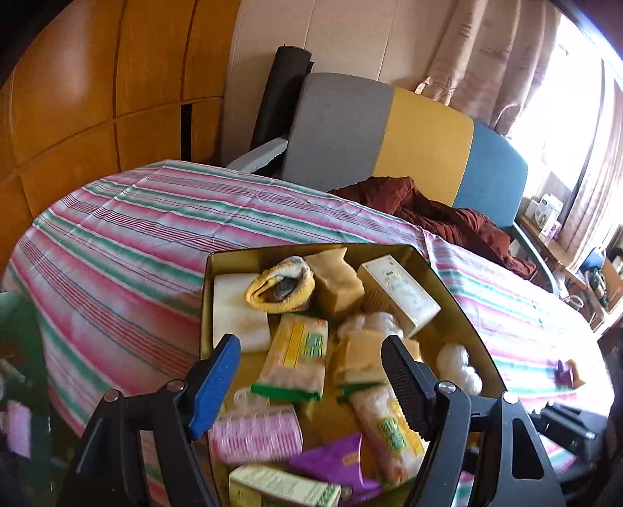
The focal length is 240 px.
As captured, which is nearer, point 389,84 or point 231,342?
point 231,342

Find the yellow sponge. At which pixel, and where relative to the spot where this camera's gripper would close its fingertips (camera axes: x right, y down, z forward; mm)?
(337,283), offset (28, -24, 116)

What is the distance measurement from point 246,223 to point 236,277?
14.9 centimetres

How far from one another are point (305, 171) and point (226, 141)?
64.1cm

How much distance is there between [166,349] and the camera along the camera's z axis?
0.678 ft

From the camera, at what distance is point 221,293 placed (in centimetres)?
24.9

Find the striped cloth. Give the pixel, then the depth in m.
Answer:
(128, 234), 0.321 m

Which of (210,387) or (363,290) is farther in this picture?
(363,290)

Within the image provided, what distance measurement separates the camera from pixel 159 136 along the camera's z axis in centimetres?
72.0

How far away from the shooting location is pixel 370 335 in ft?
0.621

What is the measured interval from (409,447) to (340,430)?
0.065m

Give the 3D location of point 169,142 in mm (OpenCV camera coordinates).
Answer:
(-612, -565, 792)

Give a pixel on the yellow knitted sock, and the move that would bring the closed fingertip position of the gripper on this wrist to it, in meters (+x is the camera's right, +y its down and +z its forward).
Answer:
[280,287], offset (-0.027, -0.021, 0.085)

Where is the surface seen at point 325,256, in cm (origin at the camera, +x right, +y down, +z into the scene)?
(1.7, -1.9, 27.5)

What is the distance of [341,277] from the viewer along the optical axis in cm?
25.2

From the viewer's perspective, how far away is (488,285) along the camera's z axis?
15.44 inches

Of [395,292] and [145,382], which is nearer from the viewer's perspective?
[145,382]

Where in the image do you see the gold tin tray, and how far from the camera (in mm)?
[449,319], 258 mm

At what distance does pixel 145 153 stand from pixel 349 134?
0.823 m

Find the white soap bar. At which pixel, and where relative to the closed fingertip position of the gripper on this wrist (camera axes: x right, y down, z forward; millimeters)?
(234, 312), offset (-77, 6, 105)

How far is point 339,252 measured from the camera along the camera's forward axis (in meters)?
0.281

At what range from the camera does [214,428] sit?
0.447ft
